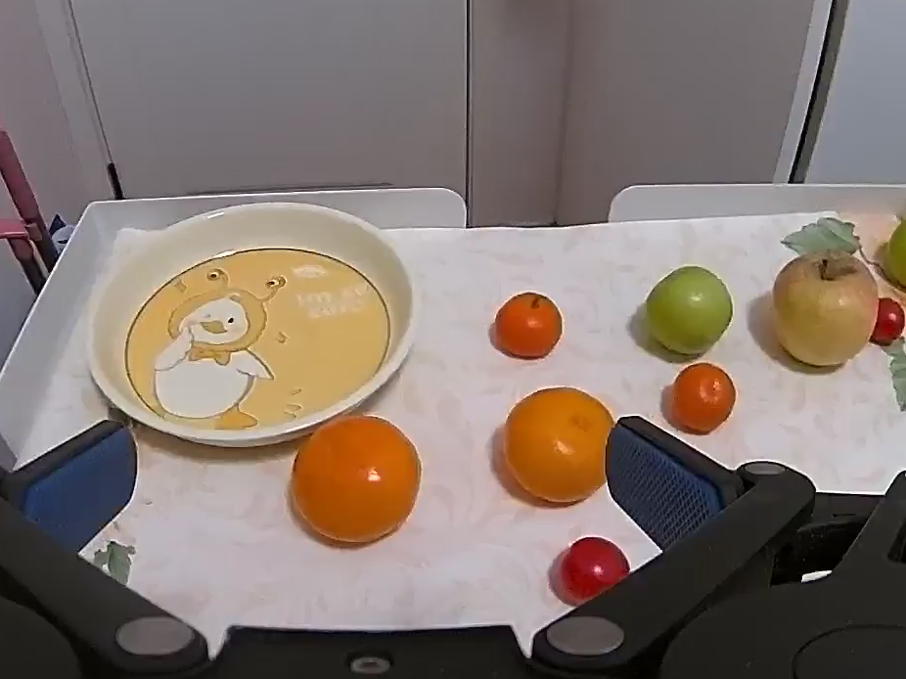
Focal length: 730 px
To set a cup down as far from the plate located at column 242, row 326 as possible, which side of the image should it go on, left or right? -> right
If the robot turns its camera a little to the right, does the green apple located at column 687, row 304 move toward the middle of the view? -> yes
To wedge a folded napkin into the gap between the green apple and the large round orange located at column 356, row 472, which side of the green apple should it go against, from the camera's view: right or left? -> left
